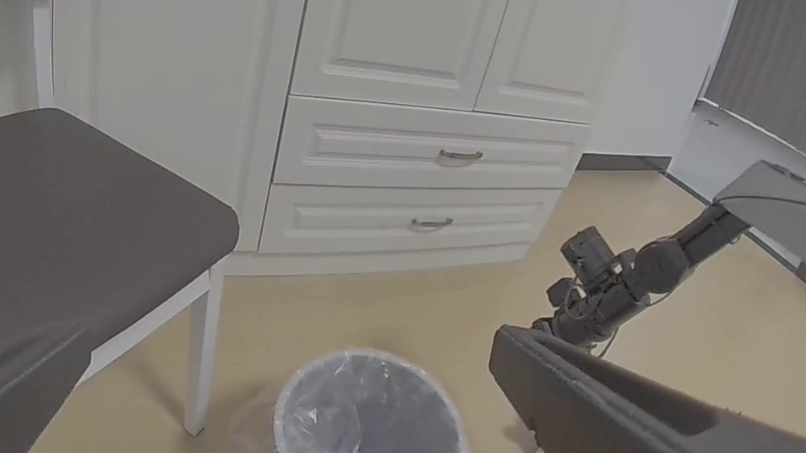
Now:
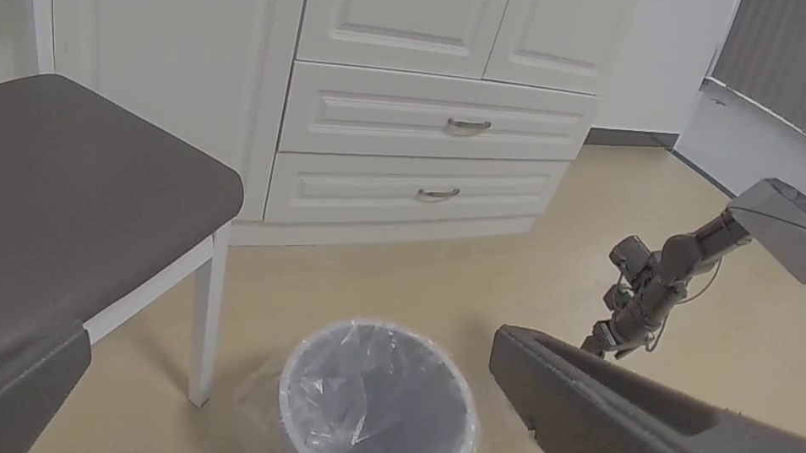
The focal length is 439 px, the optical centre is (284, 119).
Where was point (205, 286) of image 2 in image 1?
[201, 318]
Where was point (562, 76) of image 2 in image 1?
[552, 106]
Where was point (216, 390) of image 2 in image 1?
[211, 419]
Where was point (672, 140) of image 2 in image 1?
[664, 163]
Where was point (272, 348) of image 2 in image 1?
[267, 378]
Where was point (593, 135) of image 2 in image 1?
[585, 161]
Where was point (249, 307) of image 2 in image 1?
[244, 337]
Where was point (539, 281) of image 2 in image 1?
[533, 307]
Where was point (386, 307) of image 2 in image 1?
[380, 336]
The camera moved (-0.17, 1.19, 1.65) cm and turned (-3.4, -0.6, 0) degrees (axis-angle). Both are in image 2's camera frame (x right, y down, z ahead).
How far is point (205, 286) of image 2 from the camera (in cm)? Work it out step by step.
Same point in image 1: (201, 318)
Lens distortion: too large to triangulate
Depth by eye: about 48.1 cm
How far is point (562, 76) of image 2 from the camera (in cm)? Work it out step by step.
Same point in image 1: (552, 106)
Lens distortion: too large to triangulate
Depth by eye: about 89.1 cm
